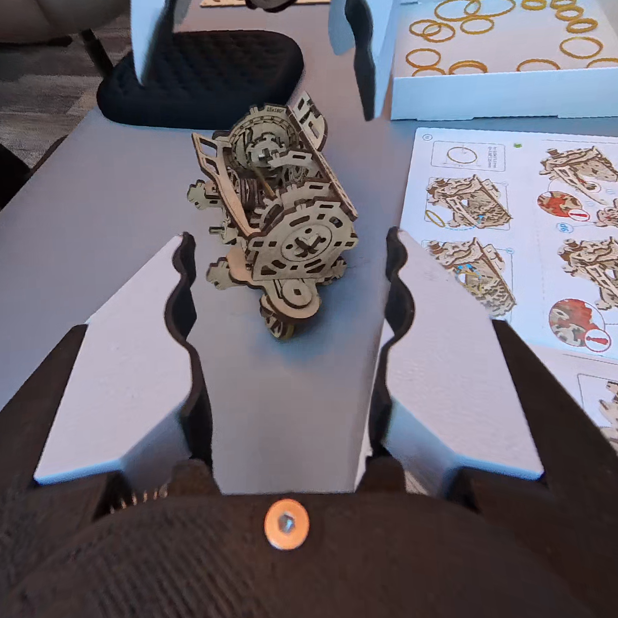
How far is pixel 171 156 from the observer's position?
280 millimetres

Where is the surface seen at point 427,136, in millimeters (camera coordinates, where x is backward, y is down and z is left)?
(-255, -123, -83)

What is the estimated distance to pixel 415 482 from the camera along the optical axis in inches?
3.09

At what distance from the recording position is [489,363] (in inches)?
3.25

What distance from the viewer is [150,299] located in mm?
96

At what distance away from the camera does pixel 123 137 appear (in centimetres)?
30.1

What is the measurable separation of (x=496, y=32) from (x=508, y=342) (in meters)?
0.344

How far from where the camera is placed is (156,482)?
0.235ft

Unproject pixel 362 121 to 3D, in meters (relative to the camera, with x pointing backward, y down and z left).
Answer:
(-0.271, -0.144, -0.040)

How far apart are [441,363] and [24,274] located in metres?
0.273

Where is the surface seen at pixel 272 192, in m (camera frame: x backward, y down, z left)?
(-0.173, -0.057, 0.018)

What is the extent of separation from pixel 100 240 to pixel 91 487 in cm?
23.1

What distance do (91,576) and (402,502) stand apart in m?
0.041

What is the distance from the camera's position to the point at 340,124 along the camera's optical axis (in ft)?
0.894

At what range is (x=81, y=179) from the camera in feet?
0.923

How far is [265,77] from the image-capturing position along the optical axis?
11.08 inches
